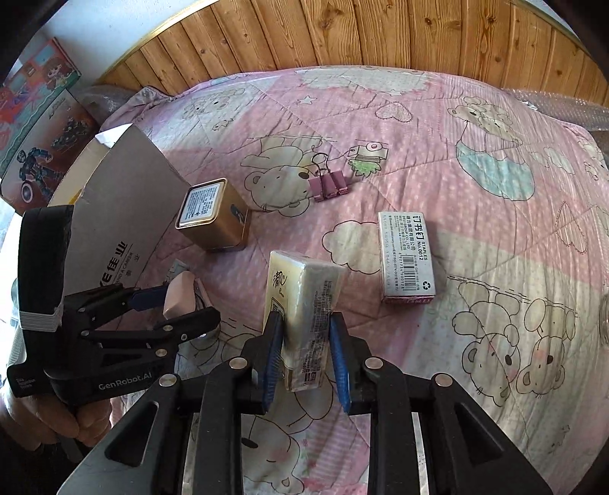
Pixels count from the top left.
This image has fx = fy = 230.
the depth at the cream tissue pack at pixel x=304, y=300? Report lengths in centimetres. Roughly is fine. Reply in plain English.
Depth: 10 centimeters.
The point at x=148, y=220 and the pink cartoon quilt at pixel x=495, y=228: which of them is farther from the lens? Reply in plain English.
It's the point at x=148, y=220.
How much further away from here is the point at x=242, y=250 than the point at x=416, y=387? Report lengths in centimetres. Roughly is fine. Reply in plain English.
14 centimeters, approximately.
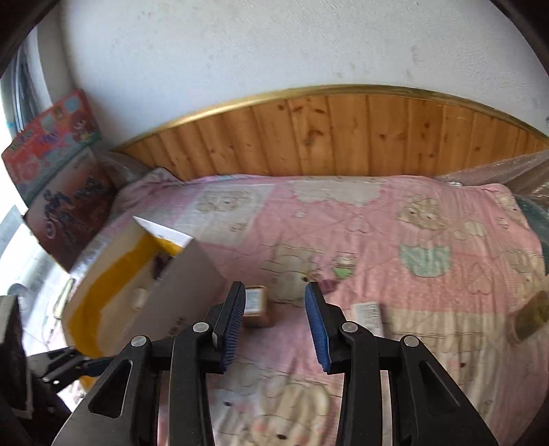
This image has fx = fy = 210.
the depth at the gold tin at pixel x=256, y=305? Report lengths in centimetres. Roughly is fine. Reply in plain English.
Depth: 27 centimeters.
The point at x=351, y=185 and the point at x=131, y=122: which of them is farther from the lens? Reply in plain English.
It's the point at x=131, y=122.
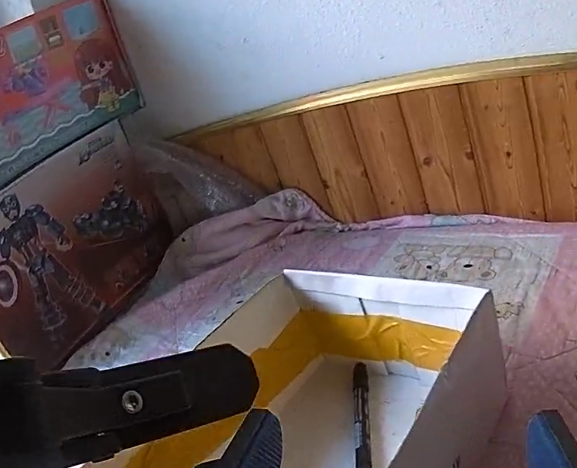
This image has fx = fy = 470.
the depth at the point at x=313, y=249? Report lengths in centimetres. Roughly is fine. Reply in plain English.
Depth: 78 centimeters.
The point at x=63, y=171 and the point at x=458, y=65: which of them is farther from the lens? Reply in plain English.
It's the point at x=63, y=171.
